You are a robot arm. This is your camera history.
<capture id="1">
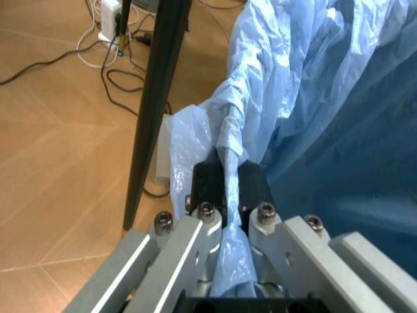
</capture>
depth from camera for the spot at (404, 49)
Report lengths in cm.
15.3 cm
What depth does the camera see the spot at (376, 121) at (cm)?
16.8 cm
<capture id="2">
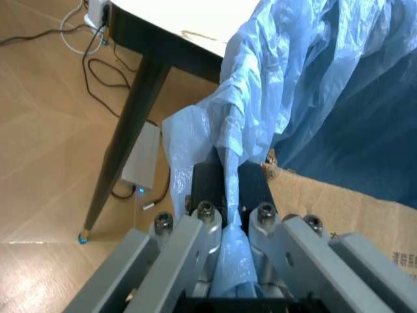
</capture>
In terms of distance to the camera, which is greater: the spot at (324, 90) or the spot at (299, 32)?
the spot at (324, 90)
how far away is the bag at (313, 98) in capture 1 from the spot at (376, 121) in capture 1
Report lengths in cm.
5.3 cm
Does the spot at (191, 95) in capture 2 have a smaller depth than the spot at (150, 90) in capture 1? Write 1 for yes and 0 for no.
0
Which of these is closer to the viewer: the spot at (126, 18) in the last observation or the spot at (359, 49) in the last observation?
the spot at (359, 49) in the last observation
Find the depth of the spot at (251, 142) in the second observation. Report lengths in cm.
13.0 cm
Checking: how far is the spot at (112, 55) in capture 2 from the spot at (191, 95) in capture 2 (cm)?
46.9 cm
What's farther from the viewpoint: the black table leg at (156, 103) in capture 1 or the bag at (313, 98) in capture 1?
the black table leg
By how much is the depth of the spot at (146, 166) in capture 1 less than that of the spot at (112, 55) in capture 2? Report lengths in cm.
63.7 cm
